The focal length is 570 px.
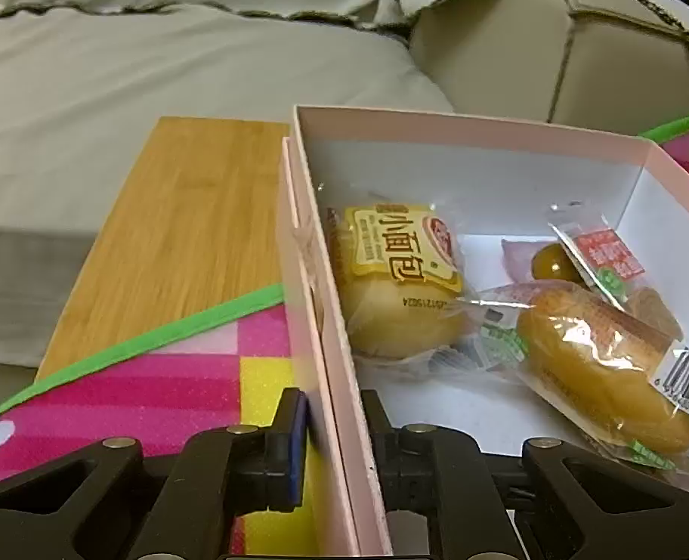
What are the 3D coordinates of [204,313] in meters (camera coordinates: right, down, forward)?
(-0.056, 0.013, 0.223)

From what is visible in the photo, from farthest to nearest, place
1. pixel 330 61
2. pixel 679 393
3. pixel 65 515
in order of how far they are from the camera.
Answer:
pixel 330 61 → pixel 679 393 → pixel 65 515

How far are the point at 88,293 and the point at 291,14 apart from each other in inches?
29.67

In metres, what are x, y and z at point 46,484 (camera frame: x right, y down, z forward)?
(-0.045, 0.032, 0.074)

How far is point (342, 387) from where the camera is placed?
113 millimetres

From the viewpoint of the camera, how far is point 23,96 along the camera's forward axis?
51.8cm

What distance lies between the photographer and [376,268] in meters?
0.198

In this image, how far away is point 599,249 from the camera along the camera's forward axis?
234 mm

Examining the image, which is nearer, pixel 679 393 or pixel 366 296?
pixel 679 393

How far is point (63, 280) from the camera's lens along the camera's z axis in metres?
0.434

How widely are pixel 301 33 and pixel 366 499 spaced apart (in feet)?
2.535

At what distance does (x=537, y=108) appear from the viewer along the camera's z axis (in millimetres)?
424

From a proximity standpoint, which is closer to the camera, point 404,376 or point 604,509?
point 604,509

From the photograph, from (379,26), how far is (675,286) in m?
0.752

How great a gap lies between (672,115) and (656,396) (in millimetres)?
350

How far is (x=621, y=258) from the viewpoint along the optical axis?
0.233m

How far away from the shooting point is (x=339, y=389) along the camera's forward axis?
0.115 m

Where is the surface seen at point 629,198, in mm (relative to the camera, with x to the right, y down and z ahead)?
(151, -42, 271)

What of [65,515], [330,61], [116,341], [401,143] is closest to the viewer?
[65,515]

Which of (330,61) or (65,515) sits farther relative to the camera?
(330,61)

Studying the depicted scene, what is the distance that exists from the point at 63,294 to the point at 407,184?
13.23 inches

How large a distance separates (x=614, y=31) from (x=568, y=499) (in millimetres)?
398

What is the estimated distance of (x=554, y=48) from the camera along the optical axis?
0.390 m
